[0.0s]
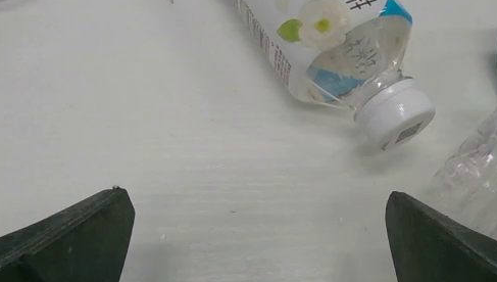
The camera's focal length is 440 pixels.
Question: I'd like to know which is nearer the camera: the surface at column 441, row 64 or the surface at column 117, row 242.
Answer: The surface at column 117, row 242.

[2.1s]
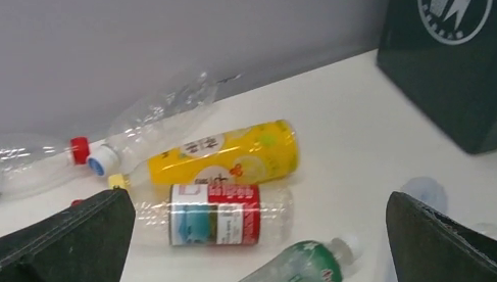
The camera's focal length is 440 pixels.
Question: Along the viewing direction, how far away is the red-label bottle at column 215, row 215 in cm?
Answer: Roughly 43.9 cm.

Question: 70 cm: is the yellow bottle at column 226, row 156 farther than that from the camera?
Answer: Nope.

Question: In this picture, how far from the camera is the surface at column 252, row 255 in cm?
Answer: Roughly 47.3 cm.

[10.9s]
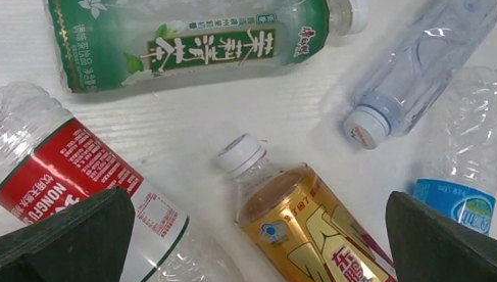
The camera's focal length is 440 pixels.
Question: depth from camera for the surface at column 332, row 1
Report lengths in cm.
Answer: Roughly 32.6 cm.

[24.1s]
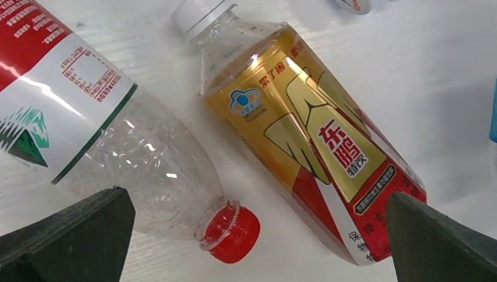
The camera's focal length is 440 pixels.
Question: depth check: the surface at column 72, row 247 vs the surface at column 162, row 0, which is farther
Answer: The surface at column 162, row 0.

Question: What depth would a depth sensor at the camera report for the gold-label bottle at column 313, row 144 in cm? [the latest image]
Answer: Roughly 23.1 cm.

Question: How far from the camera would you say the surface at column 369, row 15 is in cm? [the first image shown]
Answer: Roughly 17.4 cm.

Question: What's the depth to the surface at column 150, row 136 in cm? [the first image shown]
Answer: Roughly 21.4 cm.

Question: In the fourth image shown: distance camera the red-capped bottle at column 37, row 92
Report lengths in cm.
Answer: Roughly 18.4 cm.

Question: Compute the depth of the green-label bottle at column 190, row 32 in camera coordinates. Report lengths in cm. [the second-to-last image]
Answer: Roughly 26.7 cm.

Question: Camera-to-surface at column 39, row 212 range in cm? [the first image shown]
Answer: Roughly 19.5 cm.

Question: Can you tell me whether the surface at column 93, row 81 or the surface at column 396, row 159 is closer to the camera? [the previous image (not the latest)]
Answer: The surface at column 93, row 81.

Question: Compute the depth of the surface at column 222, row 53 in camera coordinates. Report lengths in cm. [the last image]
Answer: Roughly 23.3 cm.

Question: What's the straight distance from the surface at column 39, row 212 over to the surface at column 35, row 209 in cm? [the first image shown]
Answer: Roughly 0.2 cm.

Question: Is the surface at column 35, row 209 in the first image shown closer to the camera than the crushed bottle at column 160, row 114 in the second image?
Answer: Yep.

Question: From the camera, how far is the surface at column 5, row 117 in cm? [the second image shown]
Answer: Roughly 53.1 cm.

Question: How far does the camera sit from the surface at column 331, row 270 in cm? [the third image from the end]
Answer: Roughly 39.8 cm.

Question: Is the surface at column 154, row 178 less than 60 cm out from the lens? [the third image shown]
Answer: Yep.

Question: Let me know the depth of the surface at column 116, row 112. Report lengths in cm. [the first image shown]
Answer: Roughly 22.0 cm.

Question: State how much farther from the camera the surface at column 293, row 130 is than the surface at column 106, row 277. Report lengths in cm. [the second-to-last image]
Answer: Roughly 22.2 cm.

